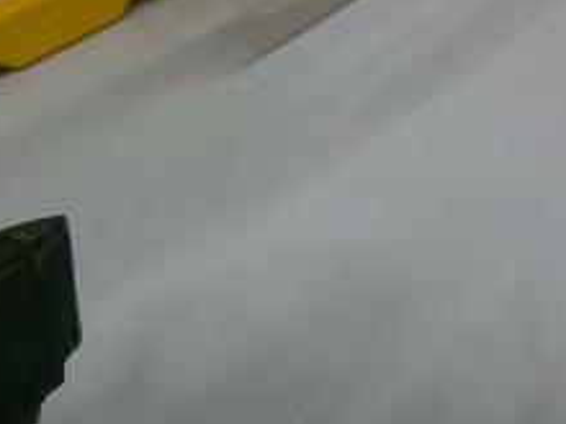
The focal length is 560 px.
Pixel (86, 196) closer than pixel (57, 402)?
No.
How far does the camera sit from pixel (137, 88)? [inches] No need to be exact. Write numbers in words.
Nine inches.
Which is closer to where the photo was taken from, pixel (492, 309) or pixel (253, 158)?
Pixel (492, 309).
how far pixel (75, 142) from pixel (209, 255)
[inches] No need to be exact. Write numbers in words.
Three inches.
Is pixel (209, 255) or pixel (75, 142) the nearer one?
Pixel (209, 255).
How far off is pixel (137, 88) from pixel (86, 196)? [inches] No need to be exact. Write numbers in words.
Two inches.
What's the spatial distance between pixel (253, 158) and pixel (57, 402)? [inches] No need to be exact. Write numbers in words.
Four inches.
